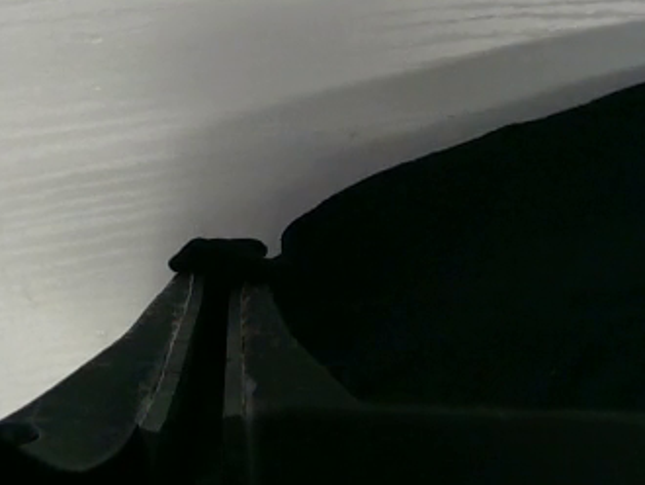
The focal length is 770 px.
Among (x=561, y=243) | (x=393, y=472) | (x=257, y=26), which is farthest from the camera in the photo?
(x=561, y=243)

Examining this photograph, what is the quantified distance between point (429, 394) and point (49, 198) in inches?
4.99

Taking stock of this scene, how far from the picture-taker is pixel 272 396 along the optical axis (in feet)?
0.286

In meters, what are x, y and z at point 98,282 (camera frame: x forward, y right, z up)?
(0.213, -0.064, -0.011)

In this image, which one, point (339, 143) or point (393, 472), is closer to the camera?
point (393, 472)

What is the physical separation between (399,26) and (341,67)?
0.019 m

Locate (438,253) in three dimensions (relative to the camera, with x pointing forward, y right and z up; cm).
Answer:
(22.9, 3.3, -0.3)

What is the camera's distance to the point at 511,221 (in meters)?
0.229

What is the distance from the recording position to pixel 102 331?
218mm

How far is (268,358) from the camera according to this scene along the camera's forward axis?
0.099m

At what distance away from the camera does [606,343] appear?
245 mm

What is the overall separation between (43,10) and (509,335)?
0.534ft

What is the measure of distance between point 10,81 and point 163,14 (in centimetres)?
4.4

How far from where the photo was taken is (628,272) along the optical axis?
0.238 meters

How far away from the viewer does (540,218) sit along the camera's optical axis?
9.07 inches

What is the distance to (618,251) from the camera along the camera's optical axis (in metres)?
0.236

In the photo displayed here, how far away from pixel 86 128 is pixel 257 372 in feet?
0.421

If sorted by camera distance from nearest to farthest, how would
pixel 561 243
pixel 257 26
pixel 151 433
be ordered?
pixel 151 433
pixel 257 26
pixel 561 243

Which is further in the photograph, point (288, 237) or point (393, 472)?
point (288, 237)

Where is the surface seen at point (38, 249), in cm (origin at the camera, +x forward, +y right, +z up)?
(20.8, -8.0, -0.2)

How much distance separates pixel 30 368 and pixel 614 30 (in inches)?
7.50

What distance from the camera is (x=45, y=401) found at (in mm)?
84

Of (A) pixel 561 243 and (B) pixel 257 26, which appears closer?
(B) pixel 257 26
